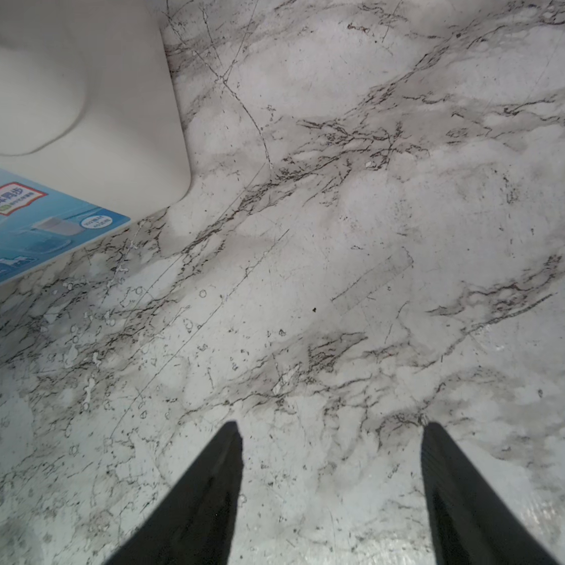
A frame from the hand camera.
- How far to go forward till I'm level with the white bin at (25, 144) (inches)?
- about 4in
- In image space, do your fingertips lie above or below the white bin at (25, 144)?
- below
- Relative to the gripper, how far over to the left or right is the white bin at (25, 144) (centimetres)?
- left: 14cm
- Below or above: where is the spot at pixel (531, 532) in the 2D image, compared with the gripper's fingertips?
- below
